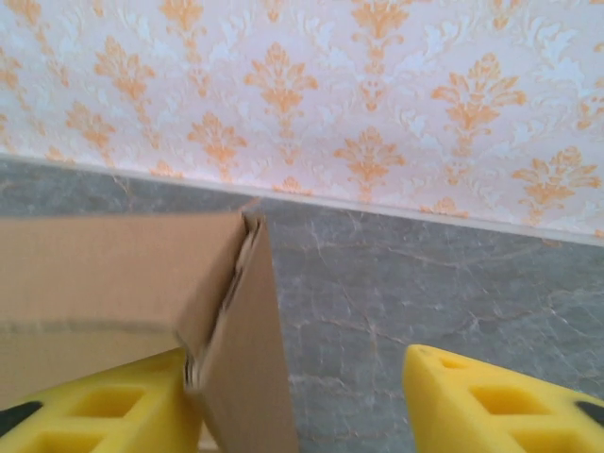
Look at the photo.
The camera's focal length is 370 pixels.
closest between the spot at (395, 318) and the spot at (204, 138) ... The spot at (395, 318)
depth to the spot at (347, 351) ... 23.8 cm
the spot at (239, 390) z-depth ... 10.0 cm
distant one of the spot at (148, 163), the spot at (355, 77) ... The spot at (148, 163)
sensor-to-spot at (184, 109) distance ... 32.7 cm
